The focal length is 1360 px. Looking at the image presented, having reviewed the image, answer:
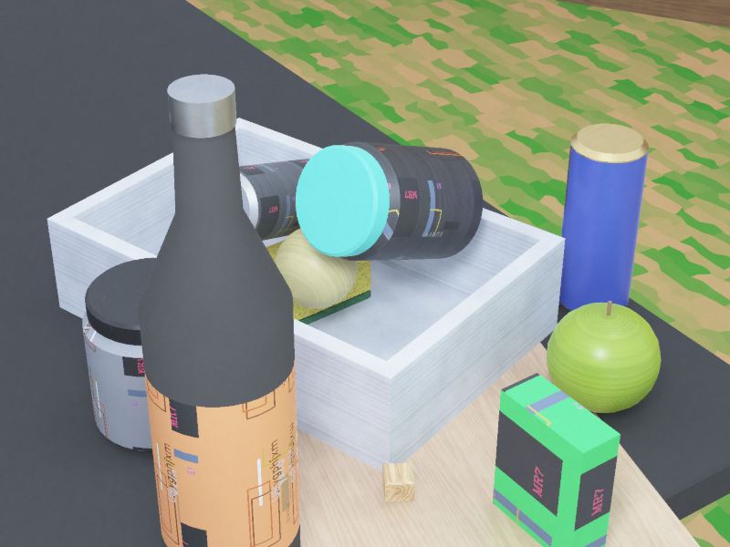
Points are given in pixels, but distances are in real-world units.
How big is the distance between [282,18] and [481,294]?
3.046 metres

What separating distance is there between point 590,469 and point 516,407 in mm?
55

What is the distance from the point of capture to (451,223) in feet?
2.966

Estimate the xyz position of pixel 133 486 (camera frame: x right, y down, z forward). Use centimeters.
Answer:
(-14.1, 13.0, 83.3)

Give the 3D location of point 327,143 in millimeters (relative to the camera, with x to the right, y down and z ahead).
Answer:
(-34, -116, 1212)

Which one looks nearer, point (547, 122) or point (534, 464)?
point (534, 464)

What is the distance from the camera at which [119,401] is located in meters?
0.834

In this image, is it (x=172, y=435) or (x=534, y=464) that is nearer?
(x=172, y=435)

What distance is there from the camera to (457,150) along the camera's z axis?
315.8cm

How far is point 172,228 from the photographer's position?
0.640 meters

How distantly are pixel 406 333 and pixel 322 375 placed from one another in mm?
138

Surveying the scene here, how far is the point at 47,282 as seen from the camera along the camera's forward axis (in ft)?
3.355

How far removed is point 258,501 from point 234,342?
0.338 ft

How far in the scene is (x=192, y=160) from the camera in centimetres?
61.1

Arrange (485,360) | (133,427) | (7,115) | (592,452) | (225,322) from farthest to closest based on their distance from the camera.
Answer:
(7,115)
(485,360)
(133,427)
(592,452)
(225,322)

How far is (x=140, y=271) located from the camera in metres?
0.854

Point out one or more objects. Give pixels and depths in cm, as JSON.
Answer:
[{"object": "bottle", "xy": [218, 347], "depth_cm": 63.9}, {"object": "can", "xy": [601, 214], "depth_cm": 93.4}]

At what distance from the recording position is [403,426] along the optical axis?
835 millimetres
